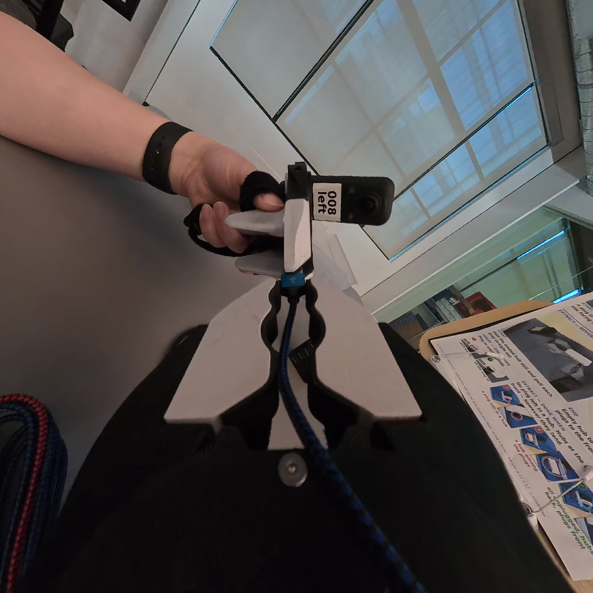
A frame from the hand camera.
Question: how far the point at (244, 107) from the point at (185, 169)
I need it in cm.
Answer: 264 cm.

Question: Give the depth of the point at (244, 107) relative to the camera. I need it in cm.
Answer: 229 cm.

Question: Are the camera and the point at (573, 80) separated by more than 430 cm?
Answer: No.

